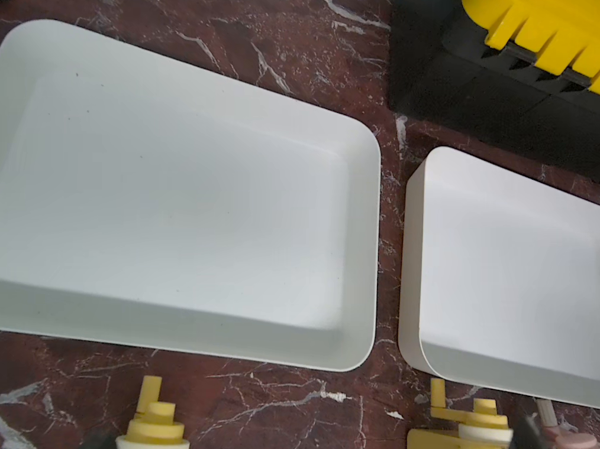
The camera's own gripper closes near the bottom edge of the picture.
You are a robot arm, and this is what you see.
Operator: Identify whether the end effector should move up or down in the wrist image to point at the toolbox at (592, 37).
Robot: up
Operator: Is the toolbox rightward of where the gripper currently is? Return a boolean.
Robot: true
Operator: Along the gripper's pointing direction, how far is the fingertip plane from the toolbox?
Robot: about 24.3 centimeters
